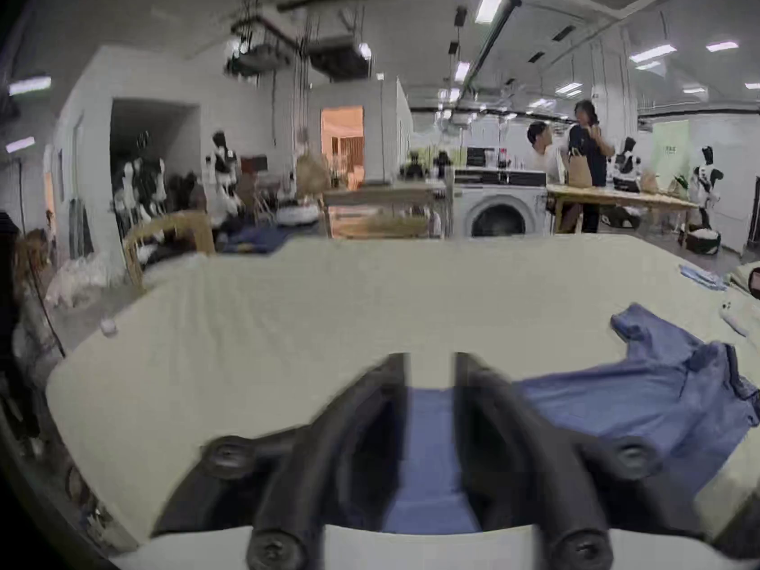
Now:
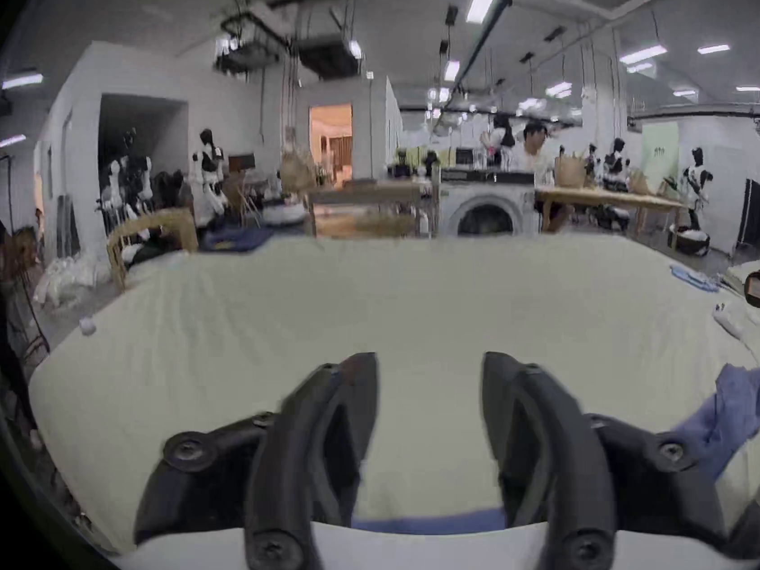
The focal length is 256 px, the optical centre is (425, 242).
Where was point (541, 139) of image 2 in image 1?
[551, 139]
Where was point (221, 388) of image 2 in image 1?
[249, 385]
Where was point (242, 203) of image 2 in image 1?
[255, 204]
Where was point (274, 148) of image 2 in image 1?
[286, 150]
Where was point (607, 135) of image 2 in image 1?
[617, 134]
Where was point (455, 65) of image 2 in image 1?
[465, 66]
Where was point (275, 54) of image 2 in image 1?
[285, 57]
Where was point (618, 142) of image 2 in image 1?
[629, 141]
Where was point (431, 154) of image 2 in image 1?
[442, 155]
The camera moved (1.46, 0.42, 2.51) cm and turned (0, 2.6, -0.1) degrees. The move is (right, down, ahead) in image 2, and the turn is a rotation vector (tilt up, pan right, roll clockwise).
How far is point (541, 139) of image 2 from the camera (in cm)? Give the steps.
Match in image 1: (551, 139)
Lens distortion: too large to triangulate
Estimated depth ≈ 212.4 cm
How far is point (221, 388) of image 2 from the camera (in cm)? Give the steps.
Match in image 1: (249, 385)
Lens distortion: too large to triangulate
Estimated depth ≈ 25.0 cm
